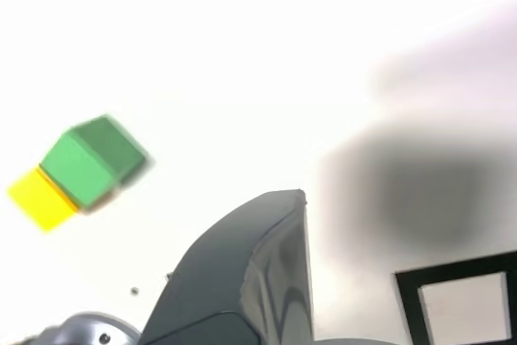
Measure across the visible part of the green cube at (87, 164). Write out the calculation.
Physical span ≈ 5.6 cm
Edges: (62, 190), (120, 131)
Span in the image = √((120 − 62)² + (190 − 131)²) = 83 px
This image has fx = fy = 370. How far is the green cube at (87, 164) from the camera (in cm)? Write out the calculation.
Depth = focal length × physical span / span in the image = 370 × 5.6 / 83 = 25.0 cm
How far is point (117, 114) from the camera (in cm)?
25.9
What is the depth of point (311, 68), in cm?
22.6
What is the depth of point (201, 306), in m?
0.076
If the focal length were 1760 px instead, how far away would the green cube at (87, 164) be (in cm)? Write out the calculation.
Depth = focal length × physical span / span in the image = 1760 × 5.6 / 83 = 118.7 cm
